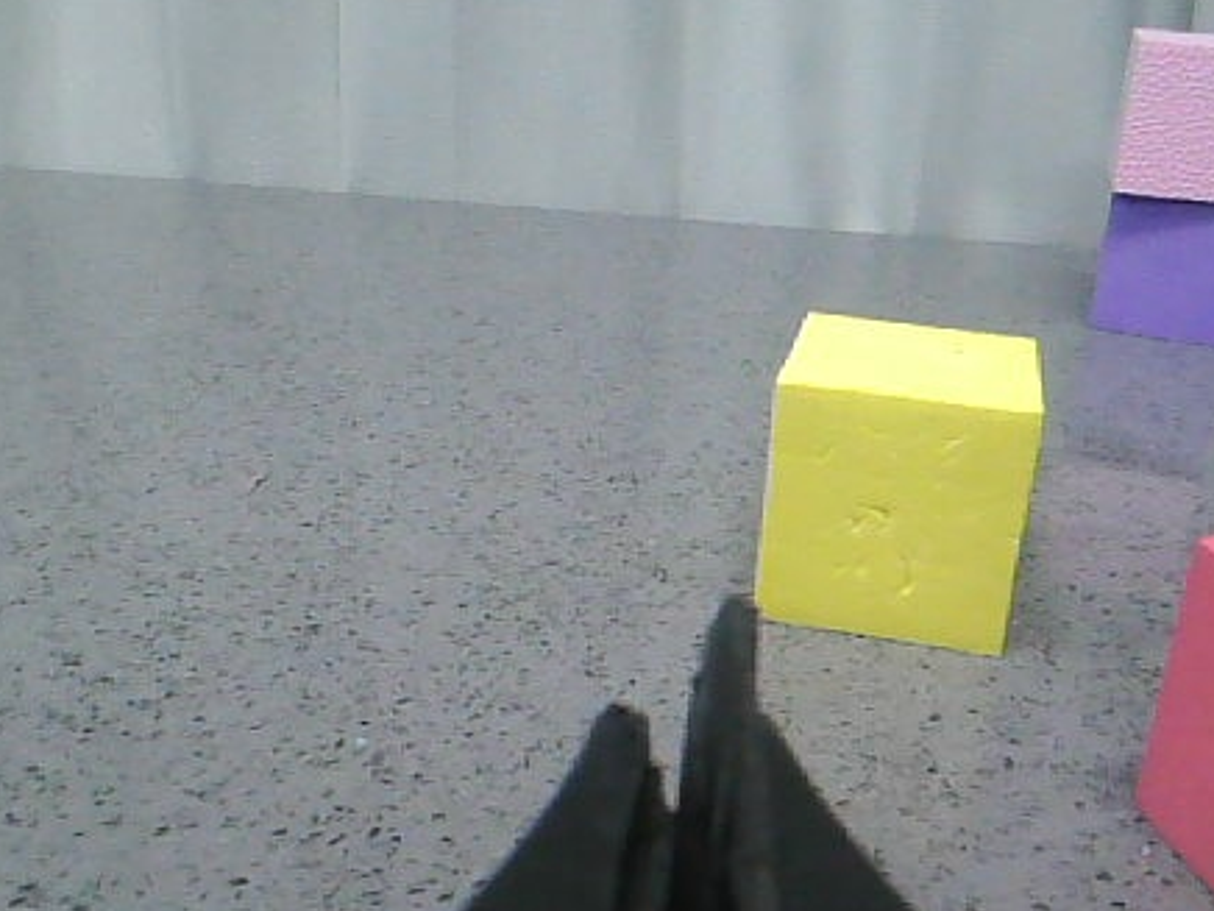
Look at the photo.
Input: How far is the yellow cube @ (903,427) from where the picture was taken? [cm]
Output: It's roughly 30.6 centimetres from the lens.
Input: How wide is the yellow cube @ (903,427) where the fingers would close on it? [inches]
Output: 2.3 inches or so.
